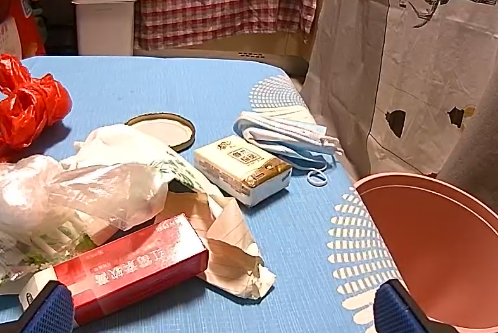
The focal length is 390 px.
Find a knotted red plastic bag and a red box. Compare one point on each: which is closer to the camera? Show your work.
Knotted red plastic bag: pixel (33, 105), depth ≈ 34.0 cm
Red box: pixel (131, 269), depth ≈ 22.0 cm
Compare the depths: 22.0 < 34.0
Closer to the camera: red box
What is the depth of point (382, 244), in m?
0.30
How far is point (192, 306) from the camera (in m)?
0.24
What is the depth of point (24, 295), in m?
0.21
